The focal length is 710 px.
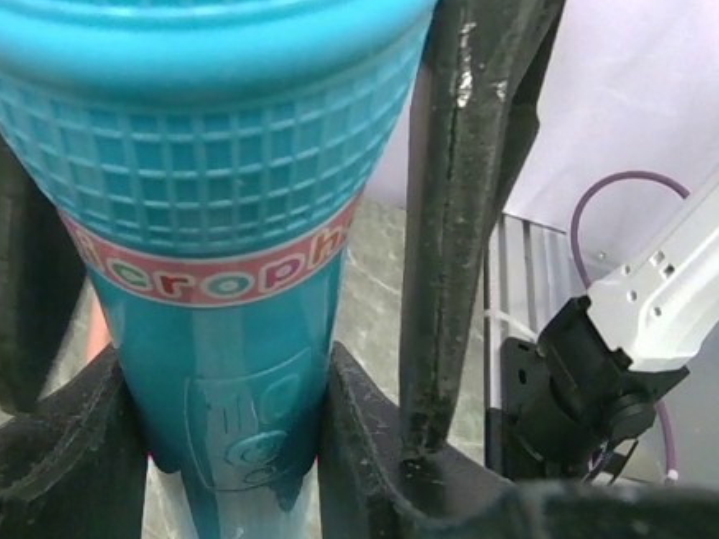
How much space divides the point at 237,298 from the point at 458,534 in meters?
0.045

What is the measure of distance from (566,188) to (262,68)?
772 mm

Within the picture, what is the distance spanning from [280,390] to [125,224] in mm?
42

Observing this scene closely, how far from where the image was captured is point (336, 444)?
0.106 metres

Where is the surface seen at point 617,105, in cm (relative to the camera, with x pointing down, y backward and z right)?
(-15.7, -71.5, 24.4)

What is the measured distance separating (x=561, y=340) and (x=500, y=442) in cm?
12.0

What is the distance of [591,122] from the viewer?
0.731m

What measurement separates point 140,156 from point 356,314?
0.583 metres

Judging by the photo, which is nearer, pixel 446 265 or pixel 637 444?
pixel 446 265

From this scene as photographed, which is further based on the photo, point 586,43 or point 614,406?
point 586,43

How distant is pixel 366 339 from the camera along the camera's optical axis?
0.625 m

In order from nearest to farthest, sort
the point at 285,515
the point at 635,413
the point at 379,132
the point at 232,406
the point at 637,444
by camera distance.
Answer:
the point at 379,132
the point at 232,406
the point at 285,515
the point at 635,413
the point at 637,444

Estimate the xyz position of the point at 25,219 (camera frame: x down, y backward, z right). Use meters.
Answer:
(-0.006, -0.080, -0.040)

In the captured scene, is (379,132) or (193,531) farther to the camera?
(193,531)

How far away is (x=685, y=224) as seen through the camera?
0.447 meters

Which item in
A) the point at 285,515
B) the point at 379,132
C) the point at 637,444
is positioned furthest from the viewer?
the point at 637,444

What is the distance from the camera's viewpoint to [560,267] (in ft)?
2.577

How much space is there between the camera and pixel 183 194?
6.6 cm

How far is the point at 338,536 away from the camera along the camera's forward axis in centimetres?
10.3

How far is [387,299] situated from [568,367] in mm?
194

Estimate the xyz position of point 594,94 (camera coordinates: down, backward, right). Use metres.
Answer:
(-0.168, -0.710, 0.222)

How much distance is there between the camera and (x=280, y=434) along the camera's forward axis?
11.3cm

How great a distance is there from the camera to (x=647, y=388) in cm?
49.6
